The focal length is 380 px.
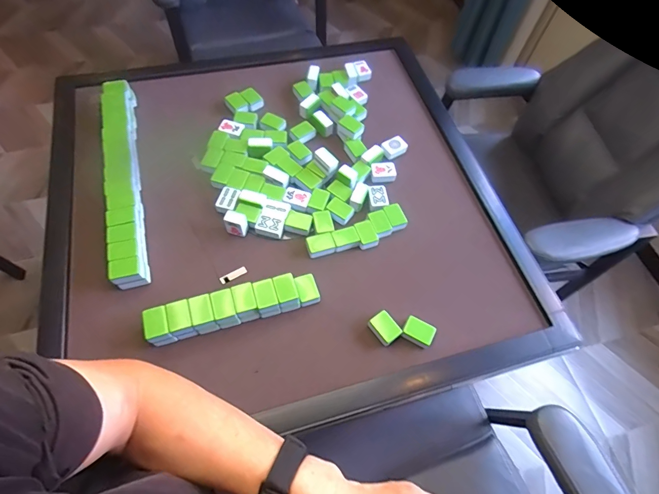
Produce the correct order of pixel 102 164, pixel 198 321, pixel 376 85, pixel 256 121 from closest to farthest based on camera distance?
pixel 198 321 < pixel 102 164 < pixel 256 121 < pixel 376 85

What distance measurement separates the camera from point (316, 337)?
0.69 metres

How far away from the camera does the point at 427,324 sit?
2.190 feet

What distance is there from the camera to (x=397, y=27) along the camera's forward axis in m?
2.08

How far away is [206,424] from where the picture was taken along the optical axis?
34.8 centimetres

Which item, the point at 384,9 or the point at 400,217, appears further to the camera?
the point at 384,9

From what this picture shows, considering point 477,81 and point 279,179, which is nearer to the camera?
point 279,179

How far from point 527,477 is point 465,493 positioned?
1.811ft

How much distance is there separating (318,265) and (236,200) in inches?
8.59

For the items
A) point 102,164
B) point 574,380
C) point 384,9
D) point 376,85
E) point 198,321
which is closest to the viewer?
point 198,321

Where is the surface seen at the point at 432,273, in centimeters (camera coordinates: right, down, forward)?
(20.7, 5.2, 75.8)

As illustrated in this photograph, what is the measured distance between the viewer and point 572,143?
1.04 metres

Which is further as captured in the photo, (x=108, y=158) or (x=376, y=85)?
(x=376, y=85)

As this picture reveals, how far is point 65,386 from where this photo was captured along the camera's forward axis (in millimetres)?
244

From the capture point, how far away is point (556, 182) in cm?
108.0

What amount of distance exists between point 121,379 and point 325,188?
0.56 m

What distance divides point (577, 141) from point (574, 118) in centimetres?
6.6

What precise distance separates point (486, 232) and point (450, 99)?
0.49 meters

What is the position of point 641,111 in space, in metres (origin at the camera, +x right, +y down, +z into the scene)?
(0.746, -0.324, 0.903)

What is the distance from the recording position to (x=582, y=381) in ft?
4.32

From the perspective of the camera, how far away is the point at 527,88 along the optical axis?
3.615 feet

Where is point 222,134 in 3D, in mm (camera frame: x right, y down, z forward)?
(-238, -250, 839)

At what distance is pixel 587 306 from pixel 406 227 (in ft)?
3.53
